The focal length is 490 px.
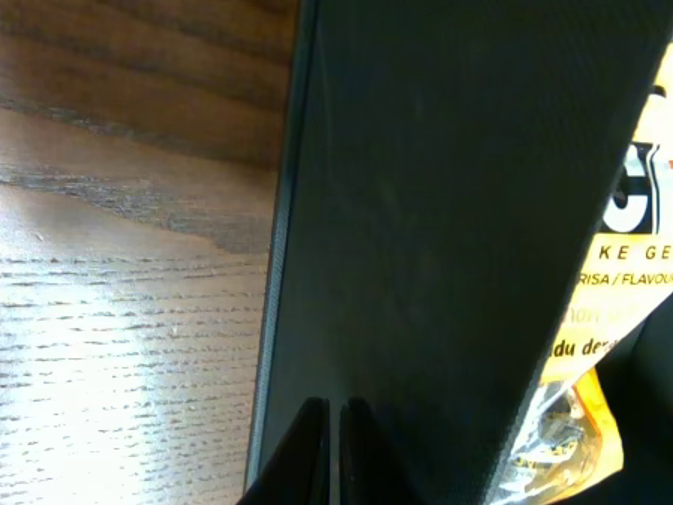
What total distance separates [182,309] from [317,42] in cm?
7.4

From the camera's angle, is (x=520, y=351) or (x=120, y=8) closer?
(x=520, y=351)

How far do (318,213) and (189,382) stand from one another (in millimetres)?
64

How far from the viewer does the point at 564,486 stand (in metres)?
0.16

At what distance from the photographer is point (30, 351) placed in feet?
0.37

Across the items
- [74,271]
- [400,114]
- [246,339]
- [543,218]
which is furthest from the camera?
[246,339]

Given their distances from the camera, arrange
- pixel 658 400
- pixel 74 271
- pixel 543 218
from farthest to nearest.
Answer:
pixel 658 400 → pixel 74 271 → pixel 543 218

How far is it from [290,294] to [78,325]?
0.05m

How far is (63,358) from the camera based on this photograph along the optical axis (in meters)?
0.12

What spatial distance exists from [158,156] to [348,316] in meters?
0.06

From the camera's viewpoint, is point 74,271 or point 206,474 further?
point 206,474

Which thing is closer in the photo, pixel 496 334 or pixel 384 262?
pixel 496 334

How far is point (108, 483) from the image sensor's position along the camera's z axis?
0.14 metres

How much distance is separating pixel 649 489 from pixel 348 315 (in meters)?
0.19

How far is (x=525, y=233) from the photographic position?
0.208 ft

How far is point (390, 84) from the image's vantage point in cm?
8.6

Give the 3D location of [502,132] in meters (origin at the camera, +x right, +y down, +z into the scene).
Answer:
(0.022, -0.016, 0.065)

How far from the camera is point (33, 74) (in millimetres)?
91

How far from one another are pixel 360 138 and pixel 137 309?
7.0cm

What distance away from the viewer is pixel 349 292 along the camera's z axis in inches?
4.08

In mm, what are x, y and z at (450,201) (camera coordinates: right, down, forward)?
(17, -8, 75)

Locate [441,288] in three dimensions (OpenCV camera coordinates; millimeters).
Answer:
(17, 6, 78)

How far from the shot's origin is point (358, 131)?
3.78 inches
